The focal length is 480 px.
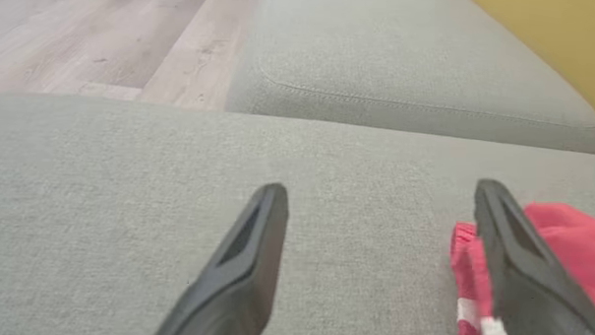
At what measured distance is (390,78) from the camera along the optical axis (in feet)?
2.086

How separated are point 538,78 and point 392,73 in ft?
0.879

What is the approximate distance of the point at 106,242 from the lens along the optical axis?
0.287m

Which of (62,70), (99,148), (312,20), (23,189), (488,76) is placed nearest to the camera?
(23,189)

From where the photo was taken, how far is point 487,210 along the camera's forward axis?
0.092m

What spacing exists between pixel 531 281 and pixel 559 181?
377mm

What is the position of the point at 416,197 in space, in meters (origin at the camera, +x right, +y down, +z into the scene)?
(0.088, 0.022, 0.347)

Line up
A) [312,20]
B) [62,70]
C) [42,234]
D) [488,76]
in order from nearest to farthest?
[42,234] → [488,76] → [312,20] → [62,70]

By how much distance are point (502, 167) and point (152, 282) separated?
30.0 centimetres

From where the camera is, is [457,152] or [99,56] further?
[99,56]

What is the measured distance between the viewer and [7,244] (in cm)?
28.3

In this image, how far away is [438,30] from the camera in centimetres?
80.0

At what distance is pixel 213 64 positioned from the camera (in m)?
1.482

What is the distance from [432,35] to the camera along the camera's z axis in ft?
2.486

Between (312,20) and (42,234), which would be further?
(312,20)

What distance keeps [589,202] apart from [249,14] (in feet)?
5.938

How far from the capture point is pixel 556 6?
0.902 metres

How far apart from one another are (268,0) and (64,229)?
2.390ft

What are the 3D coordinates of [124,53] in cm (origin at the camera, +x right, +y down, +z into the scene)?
(-48.9, -32.8, 146.5)

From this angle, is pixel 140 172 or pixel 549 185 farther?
pixel 549 185

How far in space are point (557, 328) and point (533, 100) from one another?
2.187 ft

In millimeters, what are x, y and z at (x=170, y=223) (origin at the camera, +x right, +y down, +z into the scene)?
(-74, 33, 303)

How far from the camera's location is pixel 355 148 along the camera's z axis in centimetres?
41.3
